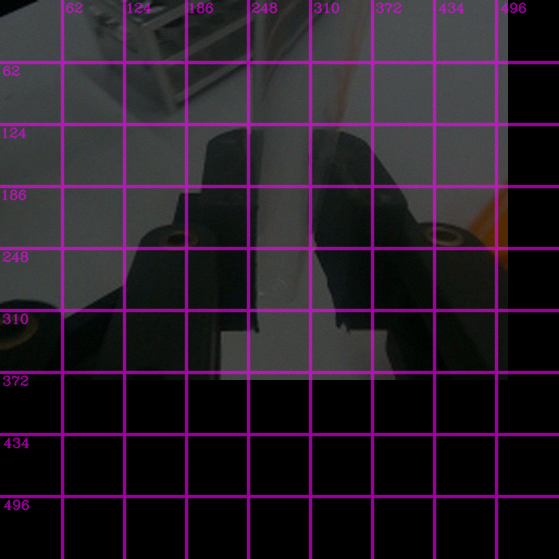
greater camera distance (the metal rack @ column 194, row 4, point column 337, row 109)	The metal rack @ column 194, row 4
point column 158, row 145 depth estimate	31 cm
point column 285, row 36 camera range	6 cm
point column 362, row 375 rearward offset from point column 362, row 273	12 cm
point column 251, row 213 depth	8 cm
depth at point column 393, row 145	29 cm
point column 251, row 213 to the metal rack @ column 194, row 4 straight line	25 cm
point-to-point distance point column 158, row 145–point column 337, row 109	25 cm
